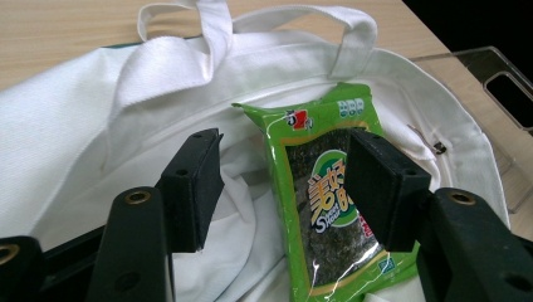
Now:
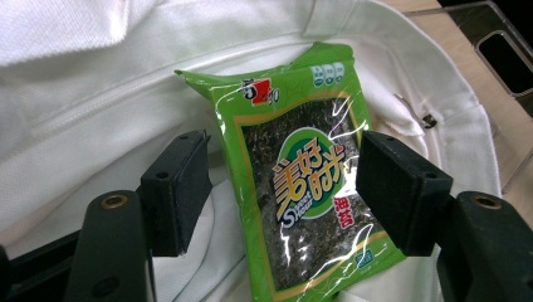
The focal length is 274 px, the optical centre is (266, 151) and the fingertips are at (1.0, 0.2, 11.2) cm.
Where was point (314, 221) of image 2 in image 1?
[342, 229]
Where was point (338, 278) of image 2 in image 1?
[365, 281]
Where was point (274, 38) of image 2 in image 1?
[306, 79]
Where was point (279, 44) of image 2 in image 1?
[310, 84]
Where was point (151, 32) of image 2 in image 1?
[218, 75]
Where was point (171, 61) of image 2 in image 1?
[230, 96]
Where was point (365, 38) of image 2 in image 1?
[380, 79]
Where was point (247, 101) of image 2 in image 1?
[289, 126]
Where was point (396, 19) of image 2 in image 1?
[405, 64]
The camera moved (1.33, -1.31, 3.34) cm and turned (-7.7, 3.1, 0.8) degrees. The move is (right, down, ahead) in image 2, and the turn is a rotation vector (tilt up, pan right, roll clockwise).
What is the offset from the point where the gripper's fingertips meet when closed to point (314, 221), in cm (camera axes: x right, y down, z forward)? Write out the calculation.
Match in image 1: (342, 229)
Lens distortion: small
Without the rotation = (342, 229) rotated by (7.7, -3.1, -0.8) degrees = (325, 189)
Disparity in y = 189 - 221 = -32 px
Pixels from centre = 189 - 151 = 38 px
Depth = (focal length · move down - pixels from centre · move ahead) / disparity = (274 · (-1.31) - 38 · 3.34) / (-32) = (-358.94 - 126.92) / (-32) = -485.86 / (-32) = 15.2 cm
Right of the camera = (x - centre x) · depth / focal length = (314 - 266) · 15.2 / 274 = 2.7 cm
Down from the camera = (y - centre y) · depth / focal length = (221 - 151) · 15.2 / 274 = 3.9 cm
Offset = (right, down, depth) - fingertips = (2.7, 3.9, 15.2) - (1.0, 0.2, 11.2) = (1.7, 3.7, 4.0) cm
Is that point where the fingertips would close? no
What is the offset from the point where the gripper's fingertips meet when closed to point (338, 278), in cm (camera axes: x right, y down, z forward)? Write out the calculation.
Match in image 1: (365, 281)
Lens distortion: small
Without the rotation = (365, 281) rotated by (7.7, -3.1, -0.8) degrees = (345, 235)
Disparity in y = 235 - 278 = -43 px
Pixels from centre = 235 - 151 = 84 px
Depth = (focal length · move down - pixels from centre · move ahead) / disparity = (274 · (-1.31) - 84 · 3.34) / (-43) = (-358.94 - 280.56) / (-43) = -639.5 / (-43) = 14.9 cm
Right of the camera = (x - centre x) · depth / focal length = (338 - 266) · 14.9 / 274 = 3.9 cm
Down from the camera = (y - centre y) · depth / focal length = (278 - 151) · 14.9 / 274 = 6.9 cm
Offset = (right, down, depth) - fingertips = (3.9, 6.9, 14.9) - (1.0, 0.2, 11.2) = (2.9, 6.7, 3.7) cm
Is that point where the fingertips would close? no
